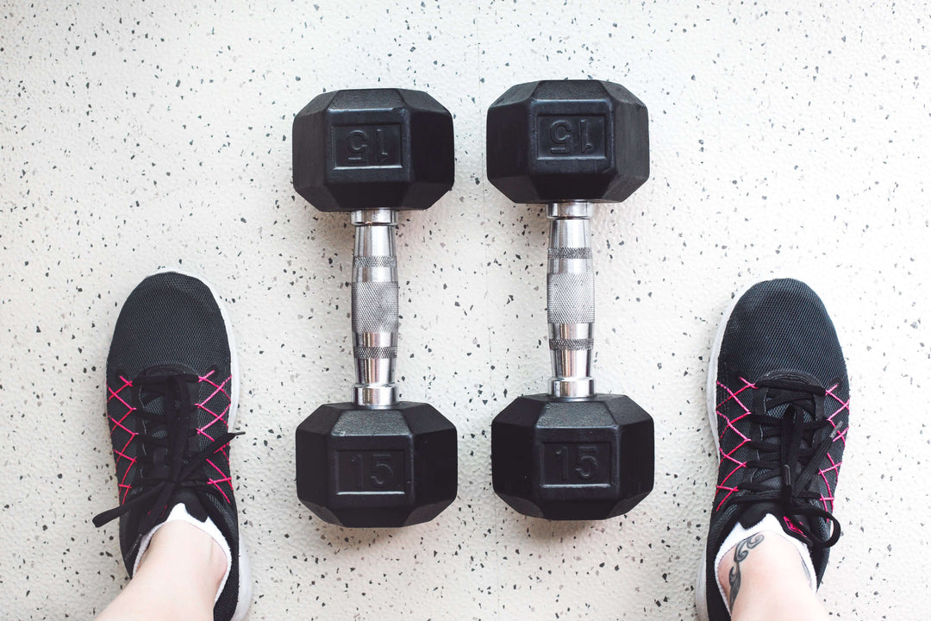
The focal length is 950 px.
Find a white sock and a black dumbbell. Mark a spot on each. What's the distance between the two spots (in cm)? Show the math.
White sock: pixel (749, 532), depth ≈ 62.3 cm
Black dumbbell: pixel (569, 419), depth ≈ 59.1 cm
Difference across the image ≈ 14.5 cm
Depth difference = 62.3 - 59.1 = 3.2 cm
Straight-line distance = √(difference across the image² + depth difference²) = √(14.5² + 3.2²) = 14.8 cm
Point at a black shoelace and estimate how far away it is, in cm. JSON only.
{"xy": [790, 454], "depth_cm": 64.2}
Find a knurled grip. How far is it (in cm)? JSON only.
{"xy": [571, 300], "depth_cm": 59.4}
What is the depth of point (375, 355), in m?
0.604
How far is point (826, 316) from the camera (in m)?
0.658
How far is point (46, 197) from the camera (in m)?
0.675
